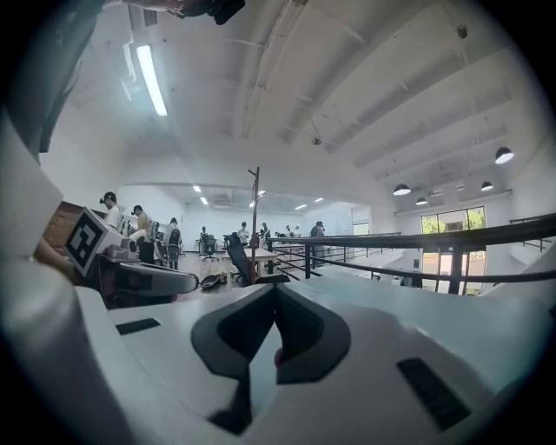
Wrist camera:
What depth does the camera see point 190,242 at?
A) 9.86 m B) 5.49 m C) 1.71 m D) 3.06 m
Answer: B
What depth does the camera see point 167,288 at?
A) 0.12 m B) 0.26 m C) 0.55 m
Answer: A
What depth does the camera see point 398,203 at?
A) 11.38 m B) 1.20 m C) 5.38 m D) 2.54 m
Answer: C
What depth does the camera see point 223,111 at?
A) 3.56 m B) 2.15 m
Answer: B
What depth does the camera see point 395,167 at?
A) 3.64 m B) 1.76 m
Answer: A
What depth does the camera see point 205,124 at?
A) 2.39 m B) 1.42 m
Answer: A
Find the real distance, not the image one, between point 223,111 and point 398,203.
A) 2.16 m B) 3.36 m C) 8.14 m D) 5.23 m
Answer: C
